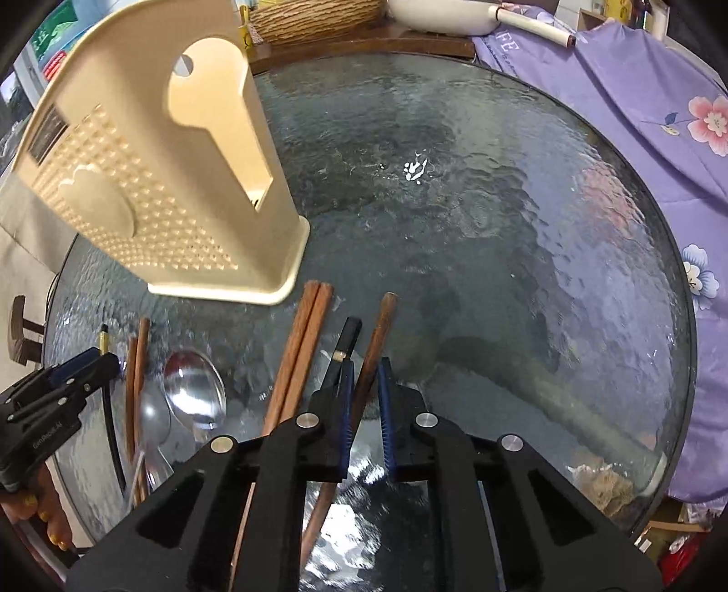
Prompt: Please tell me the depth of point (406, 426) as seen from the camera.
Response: 79 mm

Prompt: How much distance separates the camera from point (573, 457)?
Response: 96 mm

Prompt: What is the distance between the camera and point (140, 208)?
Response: 84 mm

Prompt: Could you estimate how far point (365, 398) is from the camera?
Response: 125 mm

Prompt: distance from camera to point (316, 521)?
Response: 98 mm

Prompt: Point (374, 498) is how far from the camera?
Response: 106 mm

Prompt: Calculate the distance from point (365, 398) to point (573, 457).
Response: 119 mm

